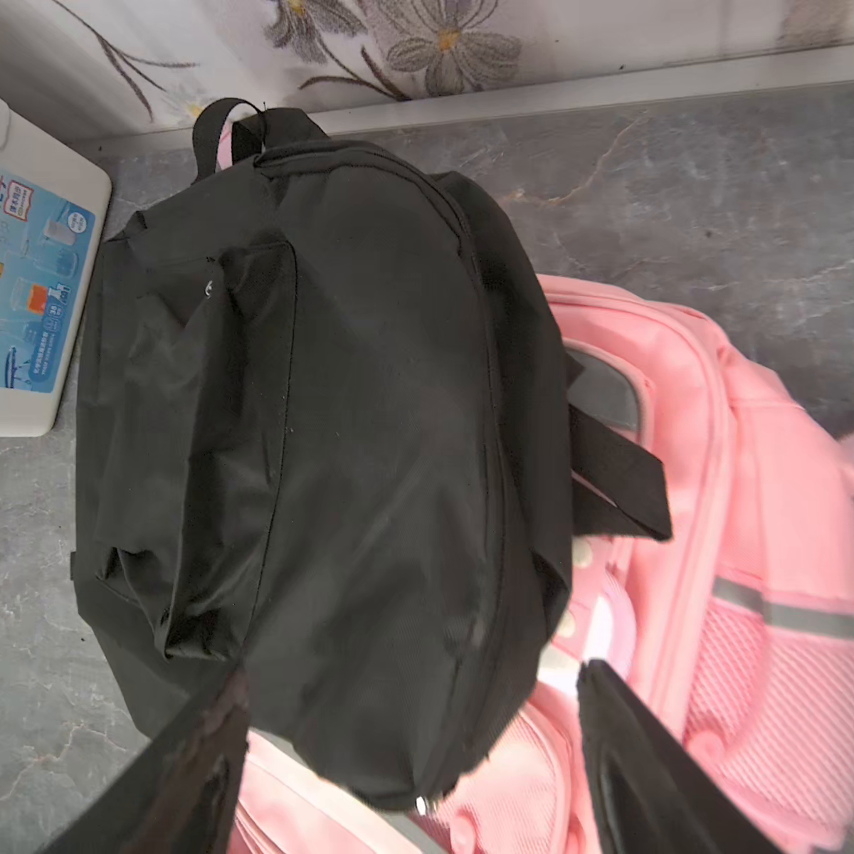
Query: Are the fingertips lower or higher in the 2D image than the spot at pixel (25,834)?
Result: The fingertips are higher in the 2D image.
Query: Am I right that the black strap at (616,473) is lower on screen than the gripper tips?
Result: No.
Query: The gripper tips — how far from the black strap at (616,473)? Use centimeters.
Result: That's about 13.6 centimeters.
